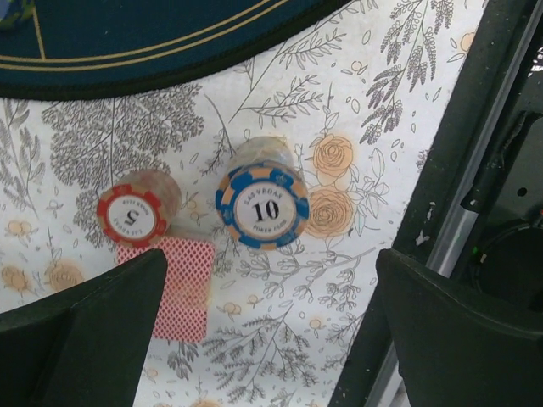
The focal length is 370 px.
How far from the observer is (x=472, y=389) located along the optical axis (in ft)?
0.26

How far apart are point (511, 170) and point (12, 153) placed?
0.33 meters

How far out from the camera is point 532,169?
0.778 feet

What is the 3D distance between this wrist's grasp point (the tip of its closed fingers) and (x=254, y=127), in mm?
110

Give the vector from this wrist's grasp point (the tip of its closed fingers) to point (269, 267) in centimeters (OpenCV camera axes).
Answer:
(-0.2, 2.8, 12.4)

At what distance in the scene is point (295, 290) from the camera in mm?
280

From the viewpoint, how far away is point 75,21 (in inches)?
8.24

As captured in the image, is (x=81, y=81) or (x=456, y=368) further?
(x=81, y=81)

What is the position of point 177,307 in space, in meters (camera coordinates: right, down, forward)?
(-0.067, 0.075, 0.263)

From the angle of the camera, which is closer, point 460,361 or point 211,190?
point 460,361

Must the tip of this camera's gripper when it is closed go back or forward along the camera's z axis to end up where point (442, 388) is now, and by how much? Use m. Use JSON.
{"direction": "back", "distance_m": 0.057}

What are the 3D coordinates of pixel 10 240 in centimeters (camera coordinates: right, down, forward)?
(-19.1, 2.7, 26.9)

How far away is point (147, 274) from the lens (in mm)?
126

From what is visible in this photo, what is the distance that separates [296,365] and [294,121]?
8.13 inches

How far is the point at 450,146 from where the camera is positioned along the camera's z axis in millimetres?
243

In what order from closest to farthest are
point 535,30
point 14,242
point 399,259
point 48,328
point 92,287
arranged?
point 48,328 → point 92,287 → point 399,259 → point 535,30 → point 14,242

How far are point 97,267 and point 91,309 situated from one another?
209mm

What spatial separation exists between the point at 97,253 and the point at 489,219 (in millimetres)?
283

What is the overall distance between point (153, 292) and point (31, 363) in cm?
6.6

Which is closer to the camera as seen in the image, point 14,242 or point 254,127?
point 254,127

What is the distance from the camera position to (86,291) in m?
0.10

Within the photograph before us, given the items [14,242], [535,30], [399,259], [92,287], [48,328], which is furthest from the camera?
[14,242]

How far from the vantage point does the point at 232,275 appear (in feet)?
0.91

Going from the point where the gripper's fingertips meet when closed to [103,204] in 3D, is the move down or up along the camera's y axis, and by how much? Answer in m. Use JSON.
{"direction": "up", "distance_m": 0.020}

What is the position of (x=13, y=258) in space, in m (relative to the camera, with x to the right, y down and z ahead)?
(-0.193, 0.041, 0.274)

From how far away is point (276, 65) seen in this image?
0.22 metres

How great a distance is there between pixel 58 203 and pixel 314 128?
0.18 m
